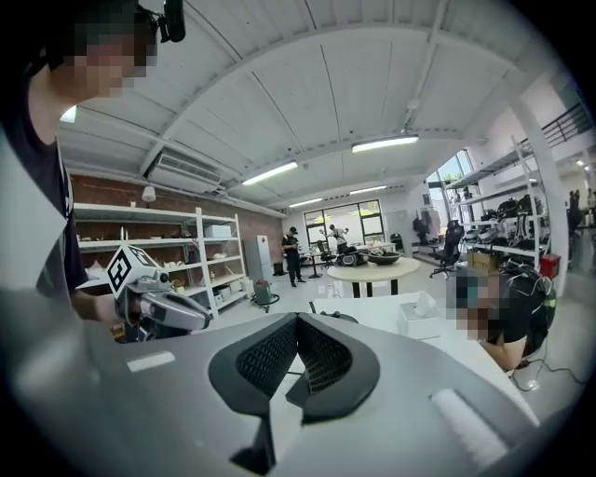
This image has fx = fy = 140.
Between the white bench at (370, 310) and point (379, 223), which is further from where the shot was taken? point (379, 223)
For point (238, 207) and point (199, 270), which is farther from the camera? point (238, 207)
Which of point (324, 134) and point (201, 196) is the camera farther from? point (201, 196)
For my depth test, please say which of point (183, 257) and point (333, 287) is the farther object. point (333, 287)
